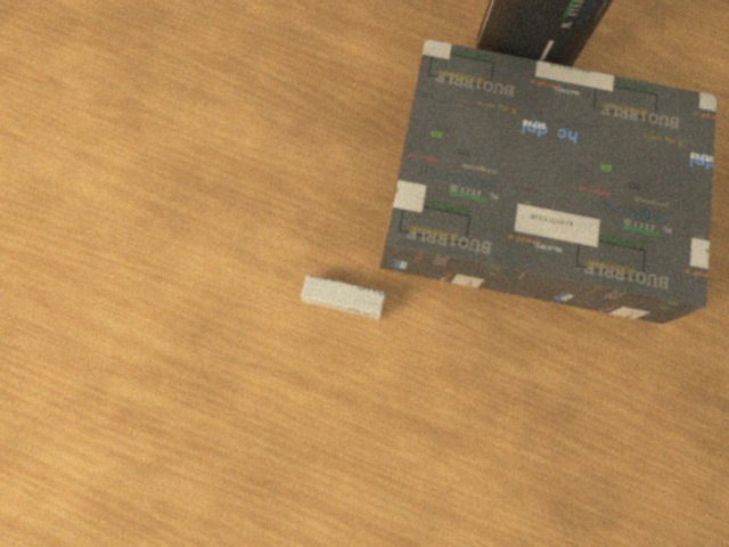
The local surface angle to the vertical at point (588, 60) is 90°.
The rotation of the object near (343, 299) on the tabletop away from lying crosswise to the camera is 12°.
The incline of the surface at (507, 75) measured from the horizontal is 0°.
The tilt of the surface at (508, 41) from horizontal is 90°.
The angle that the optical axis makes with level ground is 75°.
